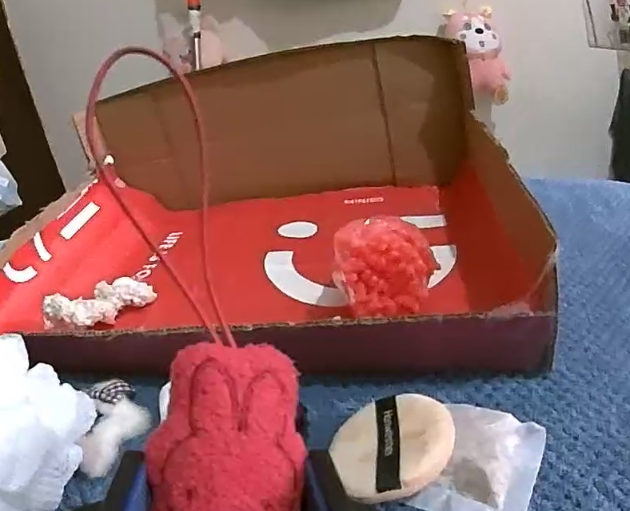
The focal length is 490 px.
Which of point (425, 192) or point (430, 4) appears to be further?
point (430, 4)

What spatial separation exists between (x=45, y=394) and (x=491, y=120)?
133.1 centimetres

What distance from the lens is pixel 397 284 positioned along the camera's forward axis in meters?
0.249

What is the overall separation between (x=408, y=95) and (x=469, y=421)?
30.2 centimetres

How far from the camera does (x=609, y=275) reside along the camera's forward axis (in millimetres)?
289

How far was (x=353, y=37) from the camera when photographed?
123.4cm

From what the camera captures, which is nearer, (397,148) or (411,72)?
(411,72)

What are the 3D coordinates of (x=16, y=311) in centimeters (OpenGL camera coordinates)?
(-21.9, -3.6, -31.2)

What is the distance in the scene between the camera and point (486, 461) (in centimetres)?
17.2

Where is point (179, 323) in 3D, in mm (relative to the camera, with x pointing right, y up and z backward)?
(-85, -43, -299)

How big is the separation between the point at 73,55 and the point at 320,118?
4.399 ft

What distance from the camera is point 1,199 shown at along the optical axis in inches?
44.98

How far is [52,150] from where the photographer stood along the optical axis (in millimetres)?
1565

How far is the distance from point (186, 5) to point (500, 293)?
1.325 metres

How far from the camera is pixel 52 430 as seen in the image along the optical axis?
147mm

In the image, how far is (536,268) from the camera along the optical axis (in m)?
0.221

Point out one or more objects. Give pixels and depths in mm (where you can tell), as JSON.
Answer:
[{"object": "red rabbit sponge", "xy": [223, 490], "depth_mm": 94}, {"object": "cardboard box", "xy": [303, 338], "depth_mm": 218}, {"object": "round beige powder puff", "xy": [391, 442], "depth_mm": 179}, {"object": "clear wrapper", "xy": [487, 474]}, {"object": "red mesh pouf", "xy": [383, 267]}]

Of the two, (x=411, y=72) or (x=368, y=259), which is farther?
(x=411, y=72)
